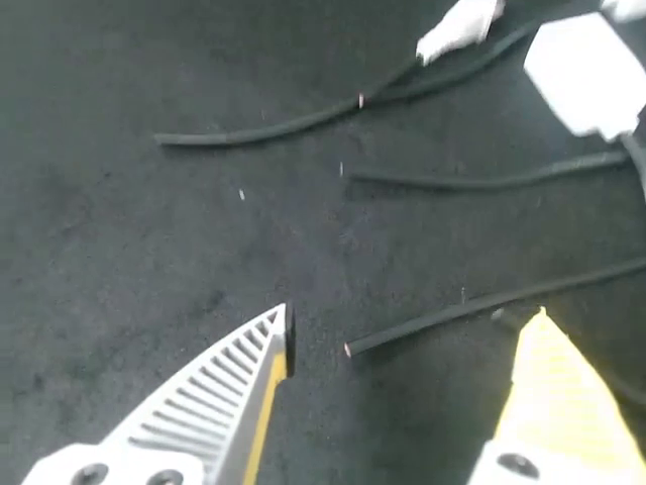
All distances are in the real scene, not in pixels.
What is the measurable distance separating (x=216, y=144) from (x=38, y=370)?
0.111 m

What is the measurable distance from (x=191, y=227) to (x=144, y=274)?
0.025m

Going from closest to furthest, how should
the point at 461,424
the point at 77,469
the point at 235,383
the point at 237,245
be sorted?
1. the point at 77,469
2. the point at 235,383
3. the point at 461,424
4. the point at 237,245

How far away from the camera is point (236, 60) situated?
0.213m

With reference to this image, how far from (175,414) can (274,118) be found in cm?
14.6

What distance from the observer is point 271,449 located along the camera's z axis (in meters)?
0.160

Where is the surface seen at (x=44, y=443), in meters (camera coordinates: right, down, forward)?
(-0.095, 0.073, 0.162)

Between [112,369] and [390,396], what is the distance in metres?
0.102

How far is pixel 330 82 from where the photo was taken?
20.8cm

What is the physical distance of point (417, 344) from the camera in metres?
0.170

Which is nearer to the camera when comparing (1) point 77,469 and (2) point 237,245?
(1) point 77,469

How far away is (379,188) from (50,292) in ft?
0.448

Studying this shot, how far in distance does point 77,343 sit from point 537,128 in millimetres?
206

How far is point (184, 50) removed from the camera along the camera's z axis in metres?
0.216

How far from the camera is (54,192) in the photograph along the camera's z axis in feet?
0.635

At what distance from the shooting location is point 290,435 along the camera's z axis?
0.528 ft

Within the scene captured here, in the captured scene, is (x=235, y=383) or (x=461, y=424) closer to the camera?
(x=235, y=383)

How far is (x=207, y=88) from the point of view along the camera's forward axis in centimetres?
20.9

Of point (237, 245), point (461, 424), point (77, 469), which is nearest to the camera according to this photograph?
point (77, 469)

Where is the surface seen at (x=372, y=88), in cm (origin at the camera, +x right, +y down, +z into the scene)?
(2.7, -6.7, 20.7)

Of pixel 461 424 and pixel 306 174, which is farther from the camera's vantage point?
pixel 306 174

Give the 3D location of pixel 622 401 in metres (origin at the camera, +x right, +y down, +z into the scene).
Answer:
(0.110, 0.058, 0.163)

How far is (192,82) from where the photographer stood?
210mm
